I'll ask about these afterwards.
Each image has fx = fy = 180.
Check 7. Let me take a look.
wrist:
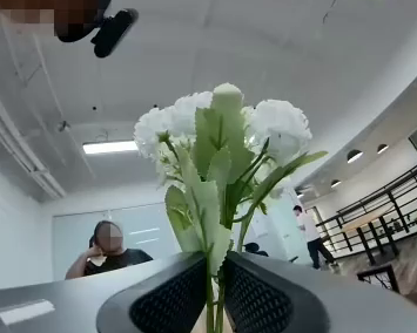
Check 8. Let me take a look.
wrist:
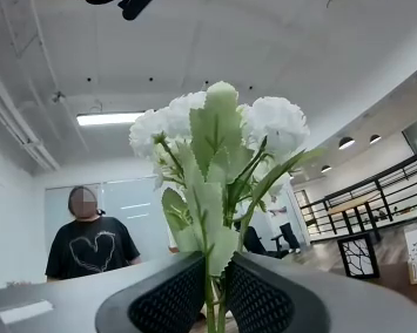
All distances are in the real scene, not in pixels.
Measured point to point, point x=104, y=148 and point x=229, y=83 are 2.81 m apart.
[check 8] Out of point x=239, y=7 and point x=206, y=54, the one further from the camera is point x=206, y=54.
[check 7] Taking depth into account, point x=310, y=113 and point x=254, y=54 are 1.95 m apart.
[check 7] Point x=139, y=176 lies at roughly 3.48 m from the camera.
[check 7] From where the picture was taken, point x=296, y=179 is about 4.13 m away.
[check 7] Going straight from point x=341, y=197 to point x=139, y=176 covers 6.18 m.
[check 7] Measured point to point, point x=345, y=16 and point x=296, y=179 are 3.59 m apart.
